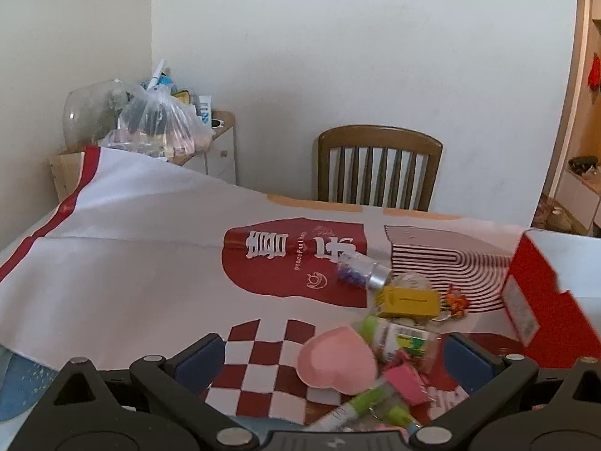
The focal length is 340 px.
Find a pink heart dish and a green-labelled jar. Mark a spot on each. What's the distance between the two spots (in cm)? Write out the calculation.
Pink heart dish: at (337, 364), depth ≈ 31.4 cm
Green-labelled jar: at (395, 334), depth ≈ 32.8 cm
Gap across the image ≈ 6.4 cm
Depth gap = 32.8 - 31.4 = 1.4 cm
Distance = √(gap across the image² + depth gap²) = √(6.4² + 1.4²) = 6.6 cm
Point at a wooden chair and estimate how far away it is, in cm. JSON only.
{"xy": [379, 168], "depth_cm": 124.5}
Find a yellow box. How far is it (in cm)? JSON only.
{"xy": [406, 300], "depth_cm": 37.6}
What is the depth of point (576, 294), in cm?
44.8
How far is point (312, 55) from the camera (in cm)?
102.9
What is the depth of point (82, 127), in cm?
62.8
